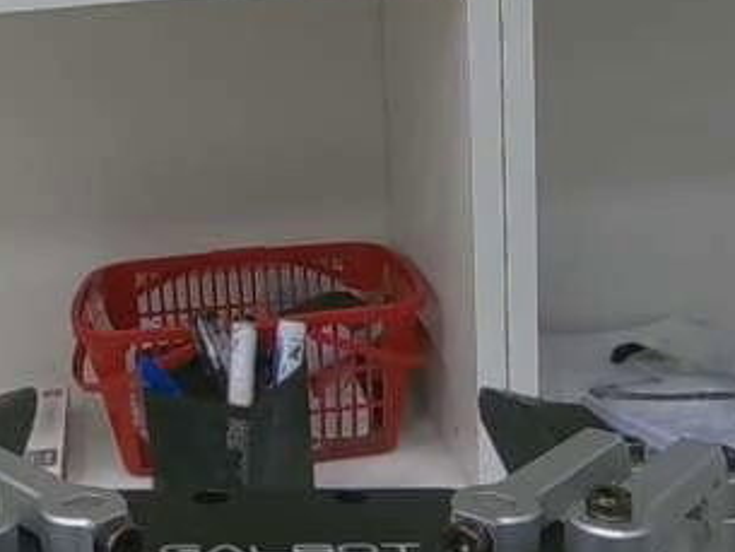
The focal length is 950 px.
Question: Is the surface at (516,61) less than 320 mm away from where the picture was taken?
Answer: No

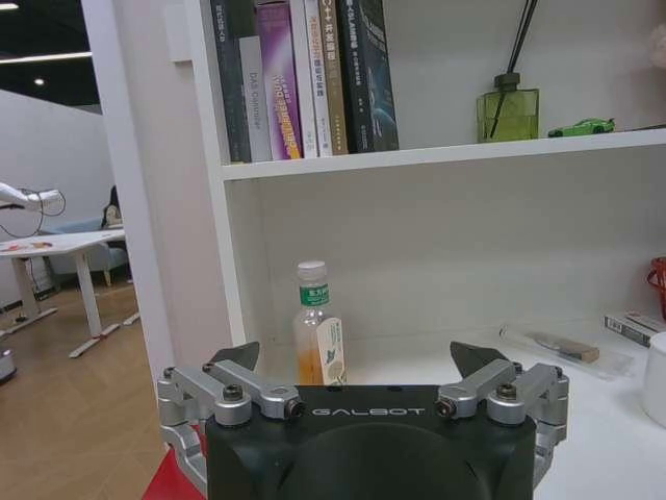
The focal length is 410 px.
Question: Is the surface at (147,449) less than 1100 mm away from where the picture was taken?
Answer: No

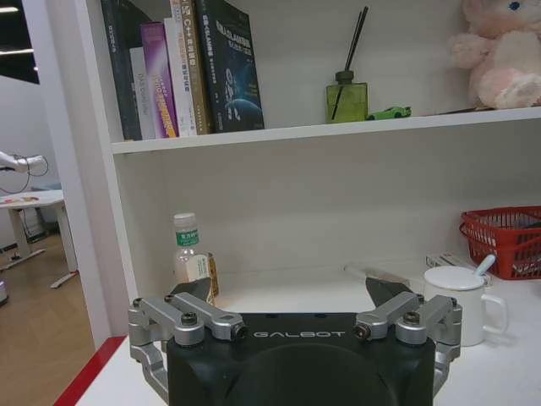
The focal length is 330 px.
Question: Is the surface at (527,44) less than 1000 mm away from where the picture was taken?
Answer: Yes

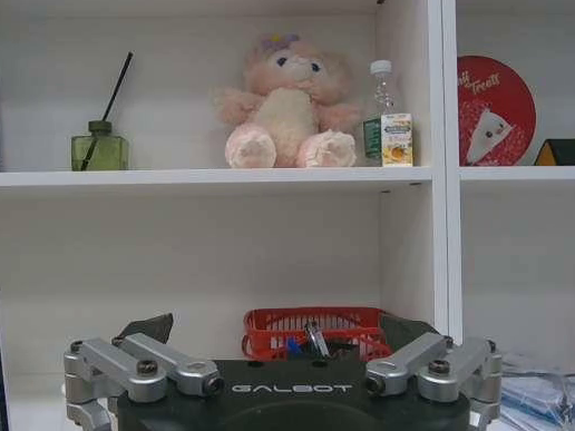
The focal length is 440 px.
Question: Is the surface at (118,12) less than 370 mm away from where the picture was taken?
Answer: No

